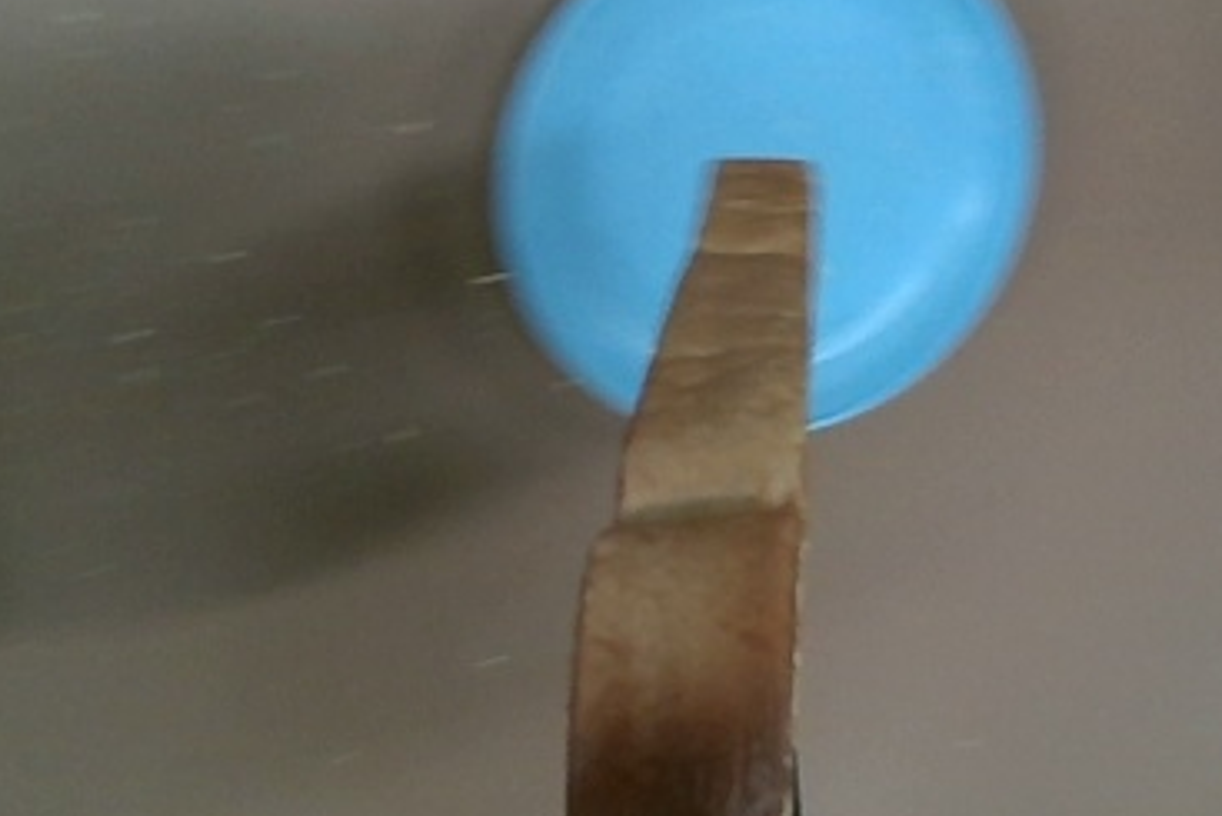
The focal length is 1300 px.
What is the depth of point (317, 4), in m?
0.411
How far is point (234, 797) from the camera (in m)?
0.499
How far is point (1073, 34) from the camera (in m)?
0.508
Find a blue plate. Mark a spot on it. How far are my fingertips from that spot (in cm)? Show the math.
Where the fingertips would meet: at (708, 809), depth ~ 16.4 cm
Blue plate: at (790, 24), depth ~ 46.3 cm
Ahead = object depth - fingertip depth = 46.3 - 16.4 = 29.9 cm
Right of the fingertips ~ 1.1 cm
Down from the fingertips ~ -16.8 cm
Straight-line distance = sqrt(ahead**2 + right**2 + down**2) = sqrt(29.9**2 + 1.1**2 + (-16.8)**2) = 34.3 cm
